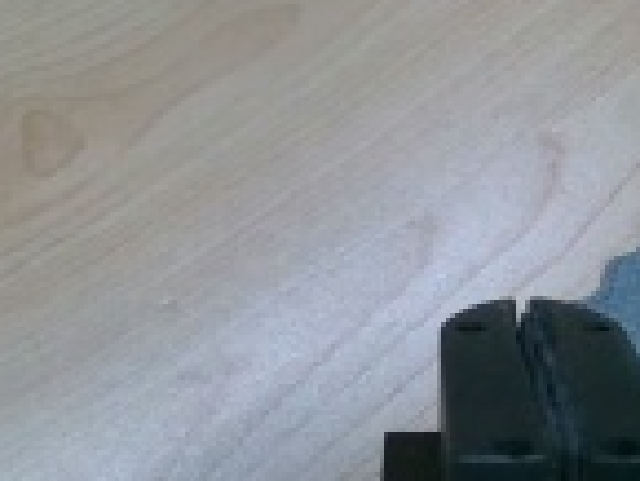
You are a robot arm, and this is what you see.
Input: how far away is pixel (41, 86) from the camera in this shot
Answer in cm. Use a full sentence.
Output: Pixel (41, 86) lies at roughly 19.8 cm from the camera.
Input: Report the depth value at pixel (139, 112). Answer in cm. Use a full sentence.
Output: Pixel (139, 112) appears at a camera distance of 19.6 cm.
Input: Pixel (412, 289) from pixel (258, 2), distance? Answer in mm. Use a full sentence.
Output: The distance separating pixel (412, 289) and pixel (258, 2) is roughly 75 mm.
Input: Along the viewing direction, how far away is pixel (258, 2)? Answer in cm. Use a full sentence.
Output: The range from the camera to pixel (258, 2) is 21.1 cm.
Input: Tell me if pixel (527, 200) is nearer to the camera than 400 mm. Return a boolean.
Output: true
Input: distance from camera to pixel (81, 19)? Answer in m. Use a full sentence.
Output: The range from the camera to pixel (81, 19) is 0.207 m.
